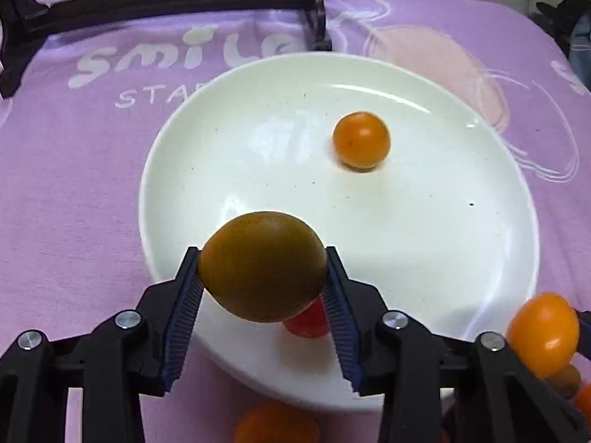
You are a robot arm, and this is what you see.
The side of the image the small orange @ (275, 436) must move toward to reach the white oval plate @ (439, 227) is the right.
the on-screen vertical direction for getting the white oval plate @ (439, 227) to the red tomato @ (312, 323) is down
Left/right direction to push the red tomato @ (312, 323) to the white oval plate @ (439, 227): right.
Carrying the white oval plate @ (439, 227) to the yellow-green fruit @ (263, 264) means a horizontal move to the left in the frame.
